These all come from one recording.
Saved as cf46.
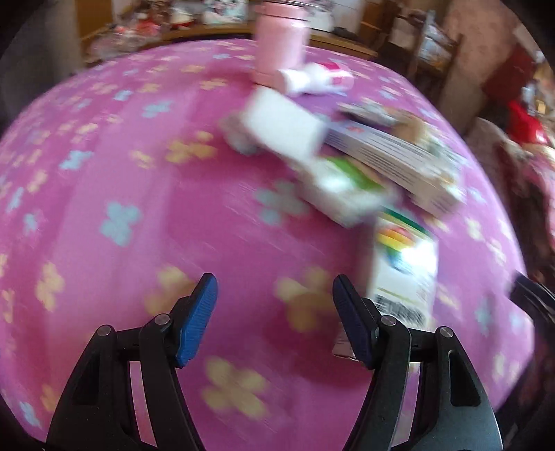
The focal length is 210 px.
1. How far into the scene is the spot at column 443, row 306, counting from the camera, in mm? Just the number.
129
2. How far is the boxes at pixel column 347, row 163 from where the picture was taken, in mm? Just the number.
159
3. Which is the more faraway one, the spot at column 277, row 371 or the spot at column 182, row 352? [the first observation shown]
spot at column 277, row 371
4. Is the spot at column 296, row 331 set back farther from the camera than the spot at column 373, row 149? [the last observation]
Nope.
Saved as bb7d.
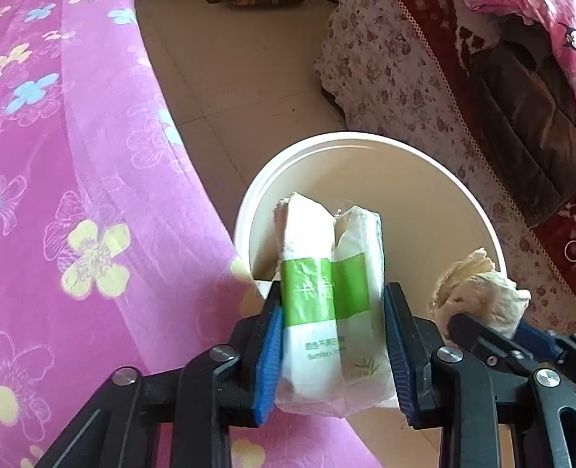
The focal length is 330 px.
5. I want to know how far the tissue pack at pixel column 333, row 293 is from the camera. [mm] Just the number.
114
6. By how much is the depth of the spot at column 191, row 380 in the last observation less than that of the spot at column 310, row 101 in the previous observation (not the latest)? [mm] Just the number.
171
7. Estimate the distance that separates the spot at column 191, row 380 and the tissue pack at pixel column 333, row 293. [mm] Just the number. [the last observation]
59
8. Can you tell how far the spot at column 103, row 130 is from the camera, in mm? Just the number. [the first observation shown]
182
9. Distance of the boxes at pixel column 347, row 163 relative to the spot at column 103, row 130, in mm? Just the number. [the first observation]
281
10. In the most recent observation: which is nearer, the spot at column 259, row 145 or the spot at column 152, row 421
spot at column 152, row 421
